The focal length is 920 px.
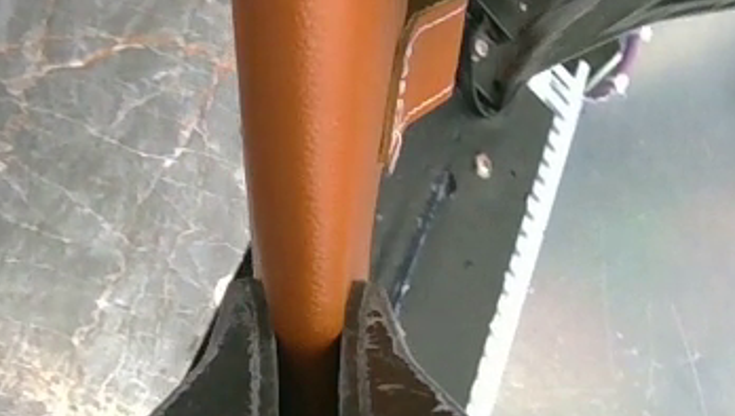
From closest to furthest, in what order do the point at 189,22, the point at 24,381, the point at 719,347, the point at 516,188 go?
the point at 24,381 < the point at 189,22 < the point at 516,188 < the point at 719,347

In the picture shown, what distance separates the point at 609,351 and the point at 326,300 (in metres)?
0.372

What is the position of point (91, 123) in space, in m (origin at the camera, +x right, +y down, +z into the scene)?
(-0.092, -0.028, 0.300)

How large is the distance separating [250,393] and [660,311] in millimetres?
437

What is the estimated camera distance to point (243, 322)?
0.392 feet

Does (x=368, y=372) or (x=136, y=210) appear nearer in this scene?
(x=368, y=372)

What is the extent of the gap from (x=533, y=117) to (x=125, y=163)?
0.223 metres

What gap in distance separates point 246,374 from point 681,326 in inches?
17.76

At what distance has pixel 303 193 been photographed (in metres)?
0.110

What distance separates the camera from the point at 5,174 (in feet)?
0.907

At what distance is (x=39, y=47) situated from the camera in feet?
0.956

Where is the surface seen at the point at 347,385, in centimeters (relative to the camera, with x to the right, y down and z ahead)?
(-0.2, 1.9, 9.9)

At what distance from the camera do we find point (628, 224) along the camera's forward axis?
0.496m

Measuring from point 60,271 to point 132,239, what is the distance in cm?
2.8

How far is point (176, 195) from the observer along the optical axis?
1.038ft

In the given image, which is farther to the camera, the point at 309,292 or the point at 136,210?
the point at 136,210

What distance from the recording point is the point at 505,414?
0.402 meters

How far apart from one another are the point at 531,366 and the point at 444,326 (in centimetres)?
5.8

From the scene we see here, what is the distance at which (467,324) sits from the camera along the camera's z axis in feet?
1.296

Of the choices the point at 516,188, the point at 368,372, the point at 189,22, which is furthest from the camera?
the point at 516,188

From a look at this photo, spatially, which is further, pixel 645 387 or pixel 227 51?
pixel 645 387

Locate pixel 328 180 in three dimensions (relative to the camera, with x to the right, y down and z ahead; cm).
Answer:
(-0.5, -0.3, 11.0)

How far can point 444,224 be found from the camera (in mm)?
397
